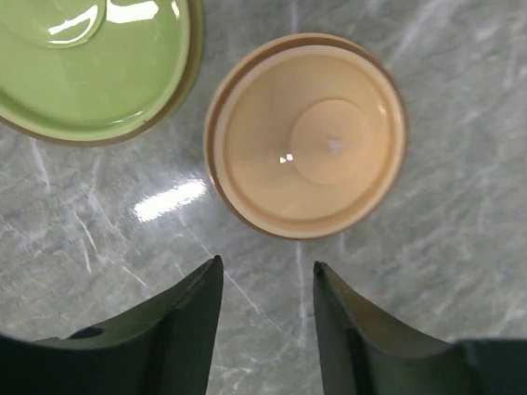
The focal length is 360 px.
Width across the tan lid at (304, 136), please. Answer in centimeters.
10.9 centimeters
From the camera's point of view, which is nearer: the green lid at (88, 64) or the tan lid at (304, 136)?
the green lid
